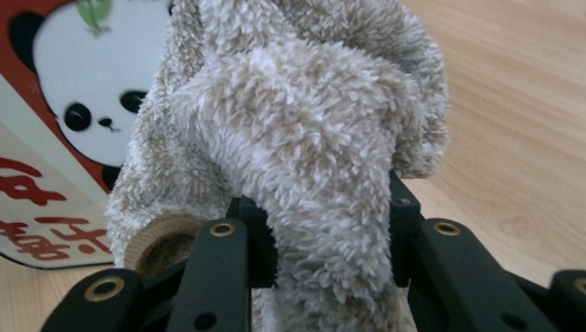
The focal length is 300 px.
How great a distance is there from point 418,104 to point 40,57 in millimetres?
146

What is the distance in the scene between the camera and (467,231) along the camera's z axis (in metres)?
0.072

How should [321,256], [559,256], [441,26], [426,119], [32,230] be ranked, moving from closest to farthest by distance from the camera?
[321,256] < [426,119] < [559,256] < [32,230] < [441,26]

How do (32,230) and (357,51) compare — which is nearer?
(357,51)

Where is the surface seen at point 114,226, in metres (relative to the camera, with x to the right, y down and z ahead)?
(-0.062, 0.021, 0.104)

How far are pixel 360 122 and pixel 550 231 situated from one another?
156mm

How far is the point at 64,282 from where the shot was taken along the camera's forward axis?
0.253 m

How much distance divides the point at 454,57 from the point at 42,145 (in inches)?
11.01

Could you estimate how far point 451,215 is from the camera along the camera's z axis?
18.2cm

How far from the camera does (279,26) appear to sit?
88 millimetres

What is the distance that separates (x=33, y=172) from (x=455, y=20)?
0.322 meters

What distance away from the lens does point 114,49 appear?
120mm

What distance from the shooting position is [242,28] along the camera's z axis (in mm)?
86

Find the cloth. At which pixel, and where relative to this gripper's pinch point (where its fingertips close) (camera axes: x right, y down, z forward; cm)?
(304, 139), offset (-0.6, -1.5, -3.6)

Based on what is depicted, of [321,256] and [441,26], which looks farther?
[441,26]

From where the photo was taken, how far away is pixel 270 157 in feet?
0.256

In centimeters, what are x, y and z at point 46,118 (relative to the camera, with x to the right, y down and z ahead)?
(-11.8, -2.3, 14.3)

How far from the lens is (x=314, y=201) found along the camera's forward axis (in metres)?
0.074
